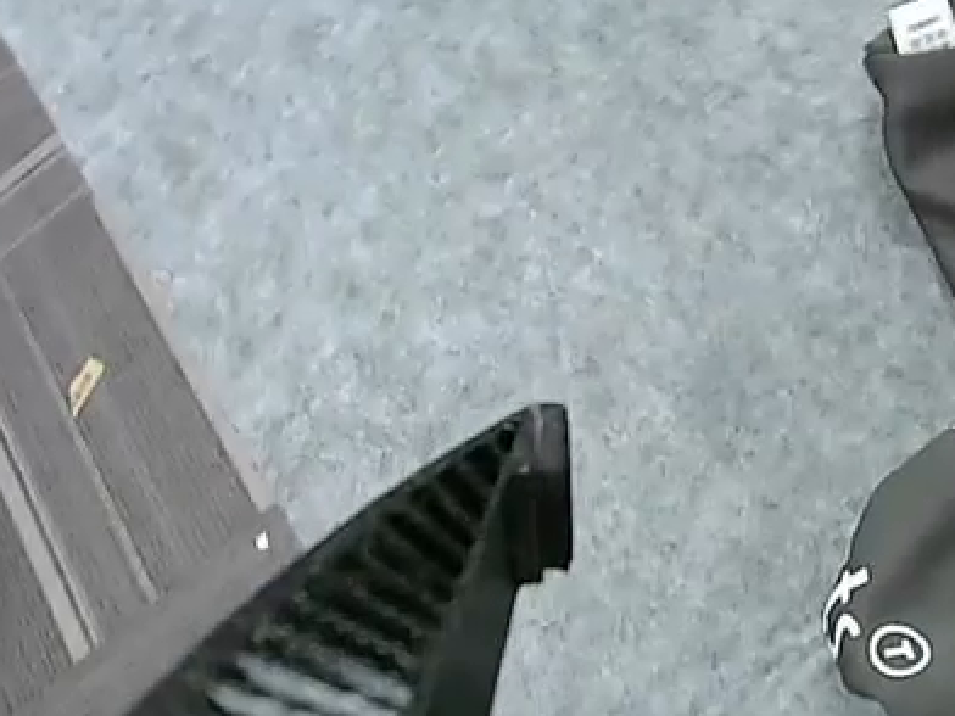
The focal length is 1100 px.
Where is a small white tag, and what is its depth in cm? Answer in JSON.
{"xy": [924, 25], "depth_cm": 29.9}
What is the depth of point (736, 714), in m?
0.27
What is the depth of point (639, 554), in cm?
28.3
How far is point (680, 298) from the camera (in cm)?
30.0
